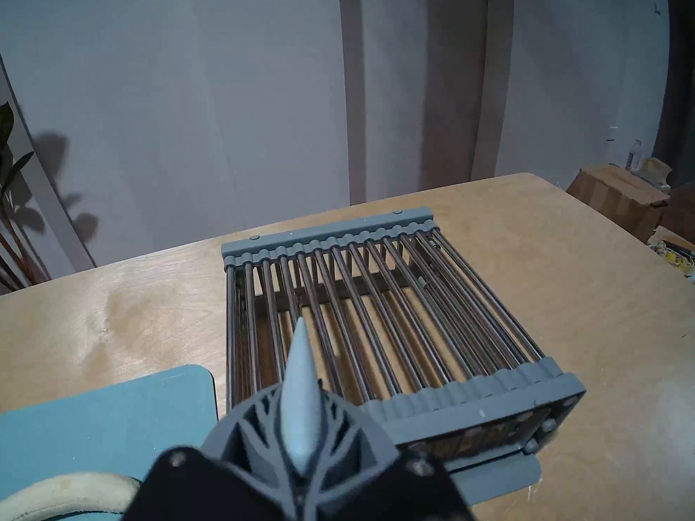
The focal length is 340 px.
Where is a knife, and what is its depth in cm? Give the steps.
Position in the image: (300, 397)
Edge pixels: (280, 396), (321, 395)
Span in pixels = sqrt((321 - 280)^2 + (396 - 395)^2) = 41 px
Physical span ≈ 1.3 cm
Depth = focal length * physical span / span in pixels = 340 * 1.3 / 41 = 10.8 cm
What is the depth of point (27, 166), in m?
1.192
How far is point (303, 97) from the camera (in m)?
1.271
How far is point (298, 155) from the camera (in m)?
1.411
